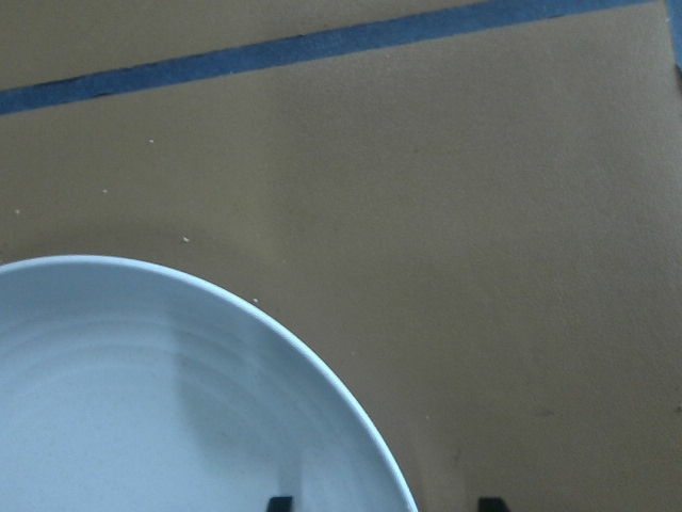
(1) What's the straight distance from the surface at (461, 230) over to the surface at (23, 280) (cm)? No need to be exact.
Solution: 15 cm
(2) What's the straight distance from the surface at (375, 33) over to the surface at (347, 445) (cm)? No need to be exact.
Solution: 14 cm
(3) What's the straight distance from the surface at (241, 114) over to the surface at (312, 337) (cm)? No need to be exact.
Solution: 9 cm
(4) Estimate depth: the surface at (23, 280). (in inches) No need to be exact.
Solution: 6 in
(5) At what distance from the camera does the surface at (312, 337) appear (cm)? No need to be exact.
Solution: 18 cm
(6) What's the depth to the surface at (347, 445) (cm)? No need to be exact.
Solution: 16 cm
